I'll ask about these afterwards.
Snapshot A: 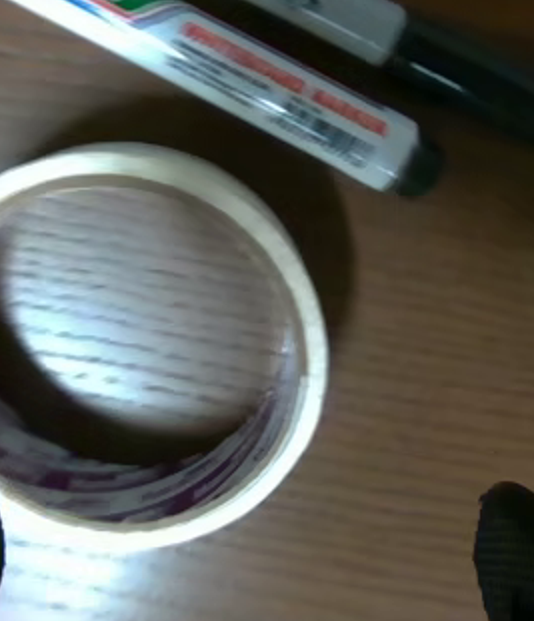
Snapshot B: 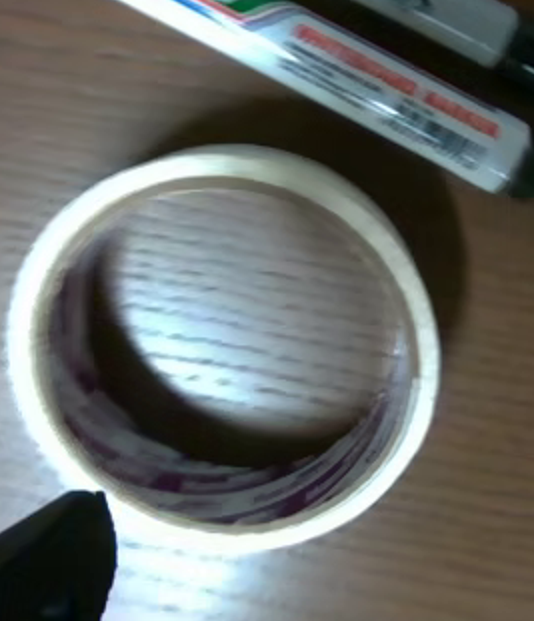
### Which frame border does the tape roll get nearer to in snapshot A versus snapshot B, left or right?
left

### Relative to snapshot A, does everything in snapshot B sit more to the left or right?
right

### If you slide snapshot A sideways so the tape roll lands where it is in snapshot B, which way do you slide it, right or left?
right

